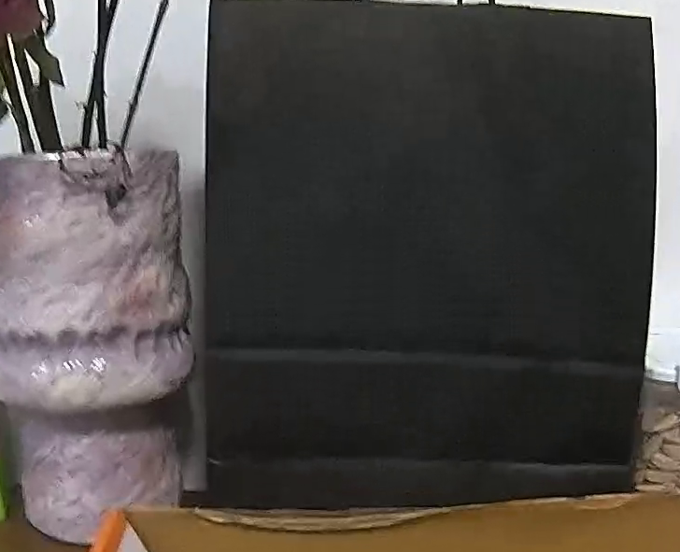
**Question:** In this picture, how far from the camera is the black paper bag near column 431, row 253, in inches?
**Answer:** 15.2 in

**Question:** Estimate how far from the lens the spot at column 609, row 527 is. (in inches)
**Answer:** 13.0 in

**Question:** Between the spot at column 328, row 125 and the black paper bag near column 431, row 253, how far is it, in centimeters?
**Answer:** 9.0 cm

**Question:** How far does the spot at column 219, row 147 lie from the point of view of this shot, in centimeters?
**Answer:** 37.5 cm

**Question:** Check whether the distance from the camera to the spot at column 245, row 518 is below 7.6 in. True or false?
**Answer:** false

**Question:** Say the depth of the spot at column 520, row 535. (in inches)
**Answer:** 12.8 in

